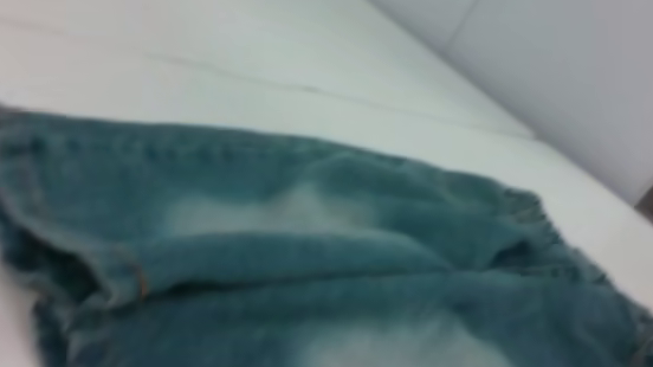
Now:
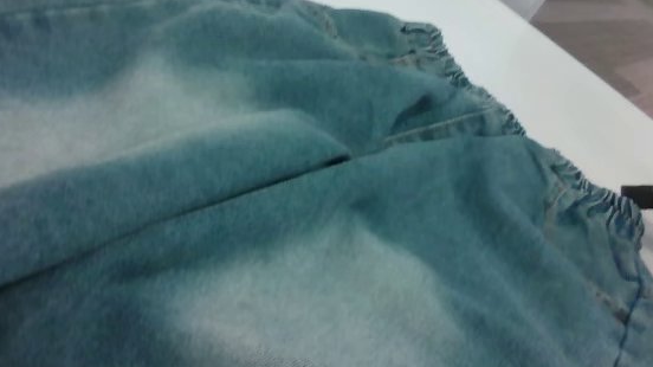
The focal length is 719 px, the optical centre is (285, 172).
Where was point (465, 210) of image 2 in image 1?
[554, 337]
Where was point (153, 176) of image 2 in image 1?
[308, 248]
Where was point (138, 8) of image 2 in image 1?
[295, 153]
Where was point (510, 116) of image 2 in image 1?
[602, 275]
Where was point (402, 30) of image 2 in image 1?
[506, 193]
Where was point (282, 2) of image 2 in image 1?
[403, 161]
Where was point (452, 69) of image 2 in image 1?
[551, 231]
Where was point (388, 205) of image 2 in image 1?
[484, 317]
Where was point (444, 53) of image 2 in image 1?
[543, 217]
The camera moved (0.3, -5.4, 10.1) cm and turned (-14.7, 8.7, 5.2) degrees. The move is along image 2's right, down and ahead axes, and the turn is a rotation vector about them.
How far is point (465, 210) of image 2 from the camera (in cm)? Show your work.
Match in image 1: (554, 337)
Lens distortion: small
With the camera's turn undone = (554, 337) rotated by (14.7, -8.7, -5.2) degrees = (436, 128)
Disparity in y = 128 − 210 = -82 px
Pixels from centre = 128 − 172 = -44 px
Depth = (focal length × move down − pixels from centre × move ahead) / disparity = (719 × (-5.4) − (-44) × 10.1) / (-82) = (-3882.6 − (-444.4)) / (-82) = -3438.2 / (-82) = 41.9 cm
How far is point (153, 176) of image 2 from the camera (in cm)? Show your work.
Match in image 1: (308, 248)
Lens distortion: small
With the camera's turn undone = (308, 248) rotated by (14.7, -8.7, -5.2) degrees = (196, 65)
Disparity in y = 65 − 176 = -111 px
Pixels from centre = 65 − 172 = -107 px
Depth = (focal length × move down − pixels from centre × move ahead) / disparity = (719 × (-5.4) − (-107) × 10.1) / (-111) = (-3882.6 − (-1080.7)) / (-111) = -2801.9 / (-111) = 25.2 cm
